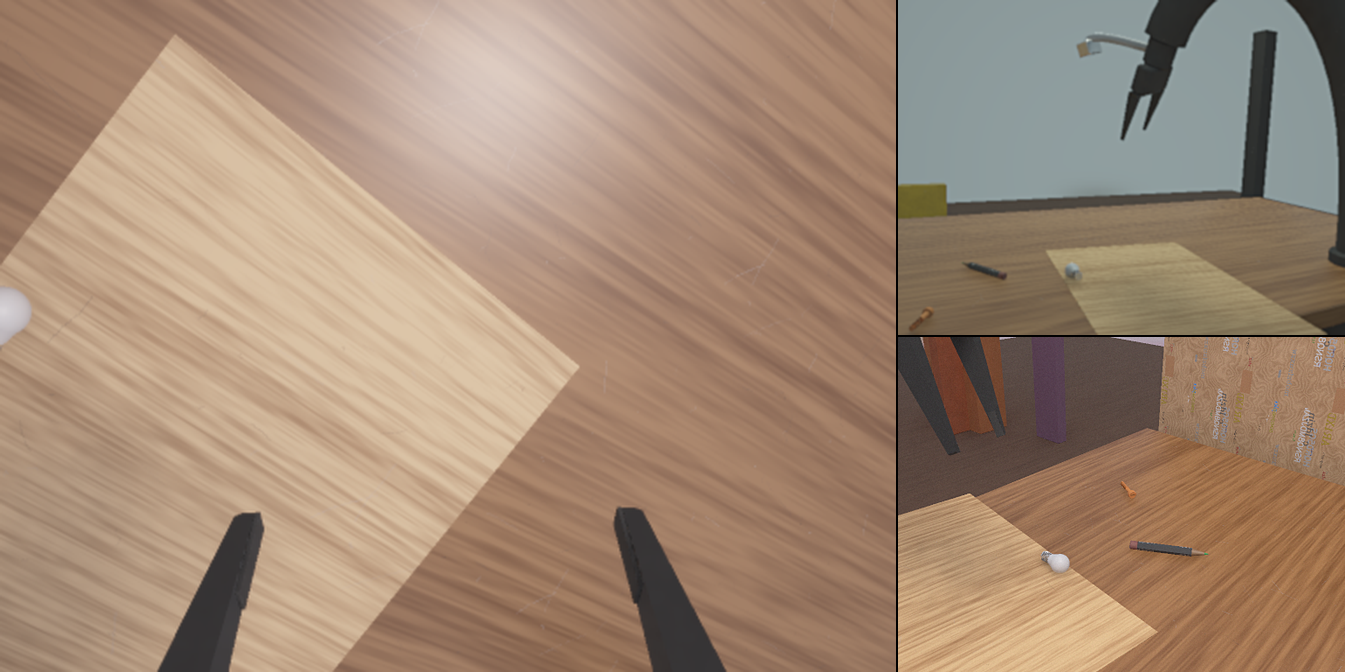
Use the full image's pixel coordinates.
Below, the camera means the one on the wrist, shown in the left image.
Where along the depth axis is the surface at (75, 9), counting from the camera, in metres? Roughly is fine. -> 0.28 m
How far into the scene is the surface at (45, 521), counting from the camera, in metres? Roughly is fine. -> 0.33 m
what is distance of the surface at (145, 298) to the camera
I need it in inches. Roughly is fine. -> 12 in
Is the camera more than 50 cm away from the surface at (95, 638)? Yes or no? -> no
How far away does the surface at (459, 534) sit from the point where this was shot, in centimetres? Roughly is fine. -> 38 cm
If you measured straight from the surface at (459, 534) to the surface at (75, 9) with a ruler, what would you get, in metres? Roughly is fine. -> 0.31 m
